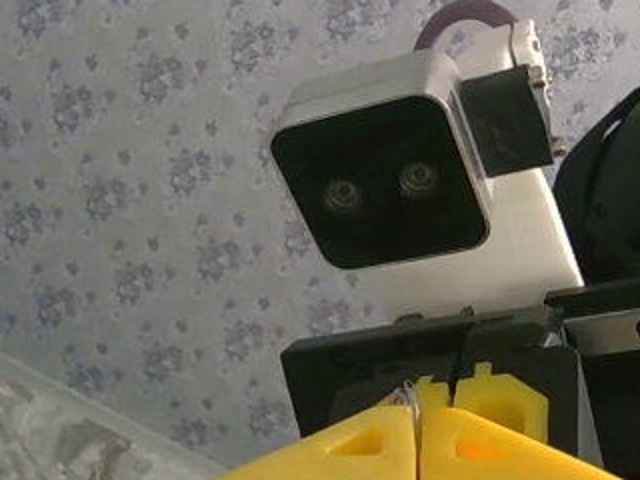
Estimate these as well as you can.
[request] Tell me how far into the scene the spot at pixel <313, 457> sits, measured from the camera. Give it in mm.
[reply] 80
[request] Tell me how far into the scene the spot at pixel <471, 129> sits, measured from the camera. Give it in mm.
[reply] 171
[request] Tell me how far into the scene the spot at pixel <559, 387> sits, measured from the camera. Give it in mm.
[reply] 154
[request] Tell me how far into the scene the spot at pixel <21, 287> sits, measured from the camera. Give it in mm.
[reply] 795
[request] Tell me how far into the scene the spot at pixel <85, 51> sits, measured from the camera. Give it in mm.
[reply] 682
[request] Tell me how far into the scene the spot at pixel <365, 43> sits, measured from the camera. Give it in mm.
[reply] 635
